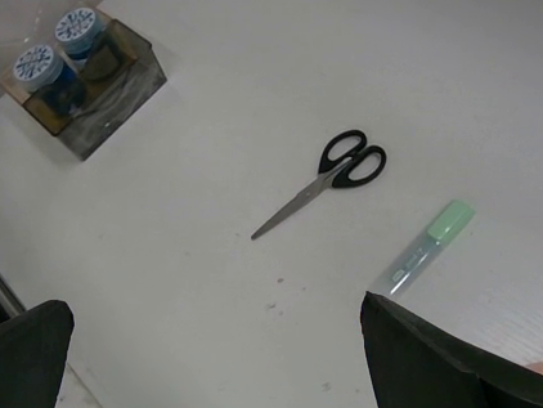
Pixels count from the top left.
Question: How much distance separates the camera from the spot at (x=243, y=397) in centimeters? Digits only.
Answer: 43.9

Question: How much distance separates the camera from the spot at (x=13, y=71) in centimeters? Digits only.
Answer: 63.3

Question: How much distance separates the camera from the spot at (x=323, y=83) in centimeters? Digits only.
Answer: 59.1

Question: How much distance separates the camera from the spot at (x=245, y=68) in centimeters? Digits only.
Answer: 63.2

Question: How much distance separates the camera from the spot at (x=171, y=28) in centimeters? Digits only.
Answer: 70.3

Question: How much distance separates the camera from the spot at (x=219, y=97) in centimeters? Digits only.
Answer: 62.0

